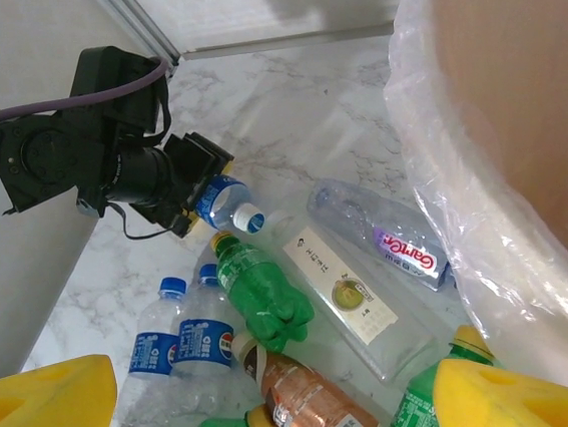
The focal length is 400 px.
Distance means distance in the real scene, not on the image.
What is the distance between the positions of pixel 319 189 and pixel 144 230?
0.942ft

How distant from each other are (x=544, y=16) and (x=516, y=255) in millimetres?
151

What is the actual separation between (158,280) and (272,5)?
0.437 m

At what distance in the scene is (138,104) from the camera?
331 millimetres

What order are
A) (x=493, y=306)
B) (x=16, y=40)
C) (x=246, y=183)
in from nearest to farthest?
(x=493, y=306)
(x=246, y=183)
(x=16, y=40)

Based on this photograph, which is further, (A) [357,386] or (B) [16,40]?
(B) [16,40]

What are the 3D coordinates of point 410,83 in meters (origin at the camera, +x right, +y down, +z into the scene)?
(0.031, -0.032, 0.099)

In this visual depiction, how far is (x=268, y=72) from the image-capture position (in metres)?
0.607

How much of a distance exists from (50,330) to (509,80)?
24.86 inches

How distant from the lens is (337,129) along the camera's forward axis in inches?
19.56

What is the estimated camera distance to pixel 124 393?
1.494 feet

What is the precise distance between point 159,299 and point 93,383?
1.308 feet

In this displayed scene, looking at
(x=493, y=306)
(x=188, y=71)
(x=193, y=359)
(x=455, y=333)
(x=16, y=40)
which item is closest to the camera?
(x=493, y=306)

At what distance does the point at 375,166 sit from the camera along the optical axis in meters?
0.447

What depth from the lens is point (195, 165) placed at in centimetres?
42.0

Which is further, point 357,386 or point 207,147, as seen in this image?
point 207,147

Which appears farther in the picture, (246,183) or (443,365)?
(246,183)

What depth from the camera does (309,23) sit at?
608mm

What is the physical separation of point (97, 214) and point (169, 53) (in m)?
0.552

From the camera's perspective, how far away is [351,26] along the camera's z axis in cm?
58.4

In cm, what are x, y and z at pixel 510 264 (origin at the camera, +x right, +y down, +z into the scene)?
(4.1, 0.9, 7.2)

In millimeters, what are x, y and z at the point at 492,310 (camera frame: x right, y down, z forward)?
(41, 19, 78)

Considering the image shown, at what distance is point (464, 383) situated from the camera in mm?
80
